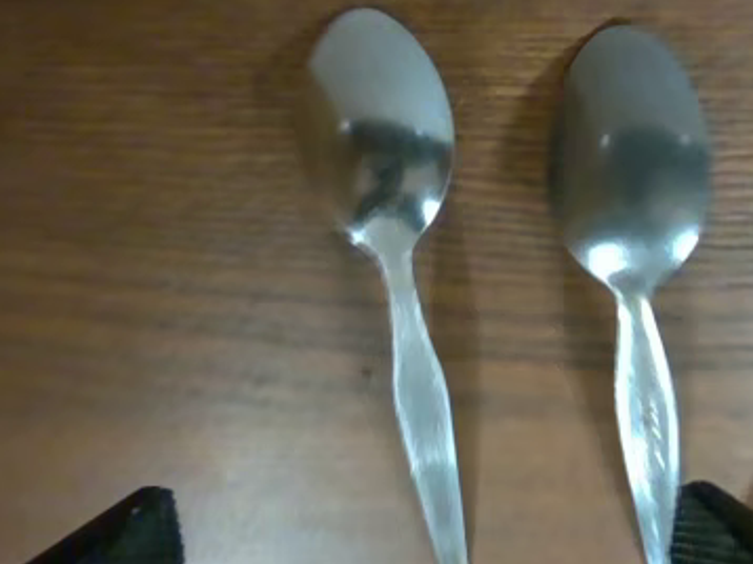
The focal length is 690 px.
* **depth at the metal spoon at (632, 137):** 12 cm
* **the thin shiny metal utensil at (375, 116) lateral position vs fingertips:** left: 1 cm
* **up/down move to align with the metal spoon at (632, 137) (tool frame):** up: 4 cm
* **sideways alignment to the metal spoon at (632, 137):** right: 4 cm
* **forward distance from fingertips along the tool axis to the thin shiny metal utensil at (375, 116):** 5 cm
